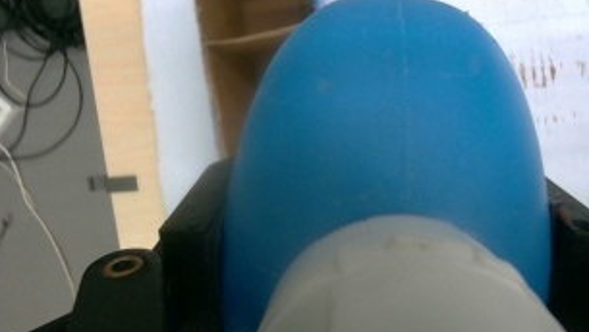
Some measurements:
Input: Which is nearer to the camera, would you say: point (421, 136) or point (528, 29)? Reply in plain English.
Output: The nearer one is point (421, 136).
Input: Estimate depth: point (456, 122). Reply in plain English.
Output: Depth: 7.0cm.
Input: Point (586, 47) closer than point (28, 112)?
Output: yes
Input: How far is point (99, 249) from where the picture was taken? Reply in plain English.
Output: About 135.1cm.
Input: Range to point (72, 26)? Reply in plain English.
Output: The depth is 126.2cm.
